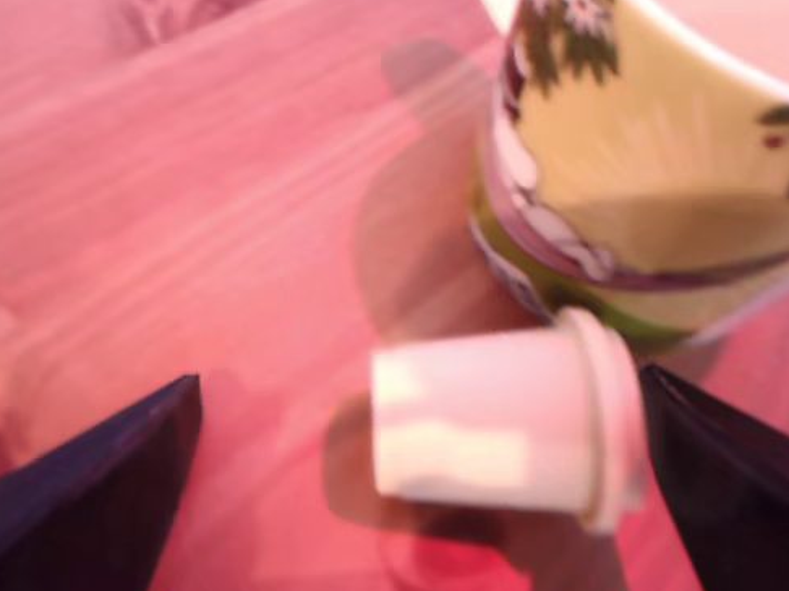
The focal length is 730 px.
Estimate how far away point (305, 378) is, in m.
0.14
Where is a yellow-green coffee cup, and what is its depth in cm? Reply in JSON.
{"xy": [673, 112], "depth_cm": 10.1}
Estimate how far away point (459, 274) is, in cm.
16.3
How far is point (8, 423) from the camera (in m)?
0.13
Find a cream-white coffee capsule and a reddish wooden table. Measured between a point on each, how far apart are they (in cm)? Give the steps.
Cream-white coffee capsule: at (511, 420), depth ~ 11.8 cm
Reddish wooden table: at (153, 127), depth ~ 17.0 cm
Gap across the image ~ 9.2 cm
Depth gap = 17.0 - 11.8 = 5.2 cm
Straight-line distance = sqrt(gap across the image**2 + depth gap**2) = sqrt(9.2**2 + 5.2**2) = 10.6 cm
